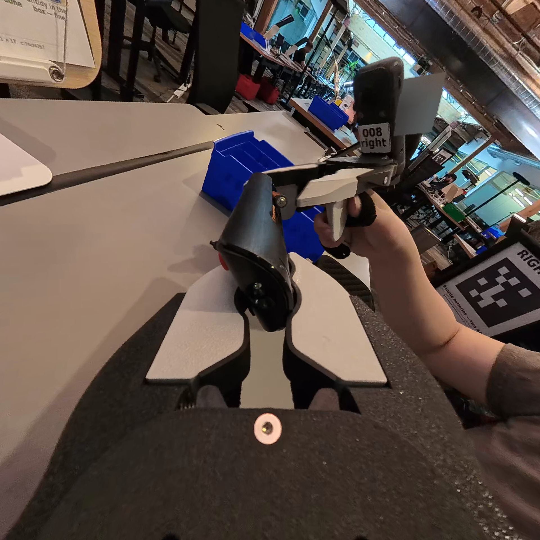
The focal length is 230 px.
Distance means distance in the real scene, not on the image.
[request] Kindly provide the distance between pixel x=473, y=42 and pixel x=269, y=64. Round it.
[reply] Around 344 cm
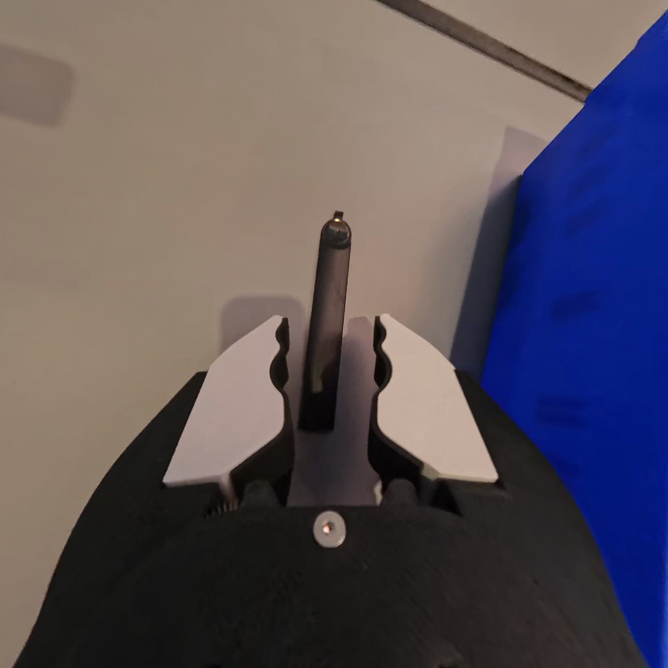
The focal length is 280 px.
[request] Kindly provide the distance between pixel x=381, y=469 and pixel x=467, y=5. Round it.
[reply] Around 36 cm
